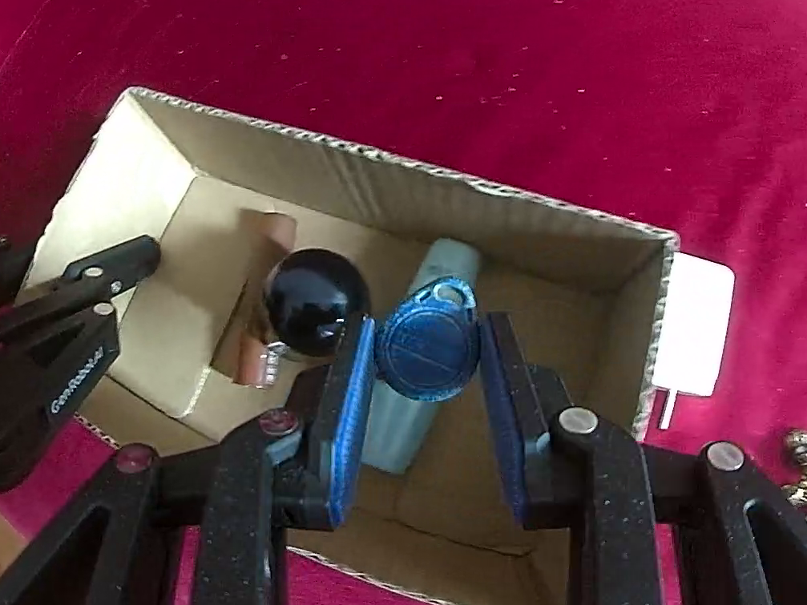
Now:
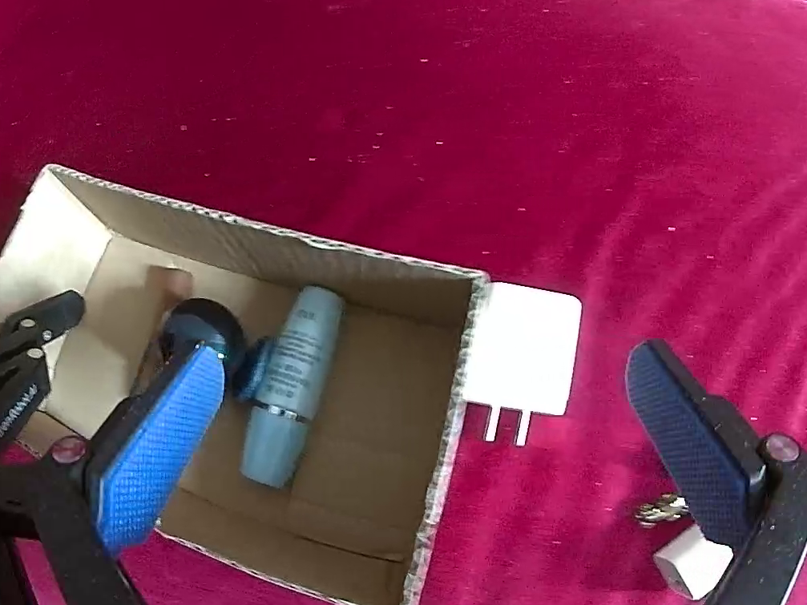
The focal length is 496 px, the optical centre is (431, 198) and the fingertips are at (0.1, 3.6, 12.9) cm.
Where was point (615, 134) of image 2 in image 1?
[752, 100]
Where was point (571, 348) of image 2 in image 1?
[724, 323]
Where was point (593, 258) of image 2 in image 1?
[737, 228]
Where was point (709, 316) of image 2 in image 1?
out of view
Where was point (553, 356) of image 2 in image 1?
[710, 331]
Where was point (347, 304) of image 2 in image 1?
[485, 261]
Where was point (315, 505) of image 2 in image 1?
[434, 492]
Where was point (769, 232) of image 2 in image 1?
out of view
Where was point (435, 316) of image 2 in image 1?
[590, 281]
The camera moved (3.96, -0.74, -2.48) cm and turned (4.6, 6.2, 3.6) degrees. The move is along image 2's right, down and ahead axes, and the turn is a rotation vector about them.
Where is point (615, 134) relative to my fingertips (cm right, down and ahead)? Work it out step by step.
Match in image 1: (752, 100)
Lens distortion: too large to triangulate
Depth by eye ≈ 26.4 cm
Right of the camera ≈ 10.4 cm
Down from the camera ≈ -3.6 cm
Offset = (right, down, depth) − fingertips = (10.4, -3.6, 26.4) − (0.1, 3.6, 12.9) = (10.3, -7.2, 13.5) cm
If I closed now, would that point be between the fingertips? no
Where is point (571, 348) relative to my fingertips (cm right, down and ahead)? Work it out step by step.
Match in image 1: (724, 323)
Lens distortion: too large to triangulate
Depth by eye ≈ 19.6 cm
Right of the camera ≈ 5.9 cm
Down from the camera ≈ 6.3 cm
Offset = (right, down, depth) − fingertips = (5.9, 6.3, 19.6) − (0.1, 3.6, 12.9) = (5.8, 2.7, 6.7) cm
If I closed now, would that point be between the fingertips? no
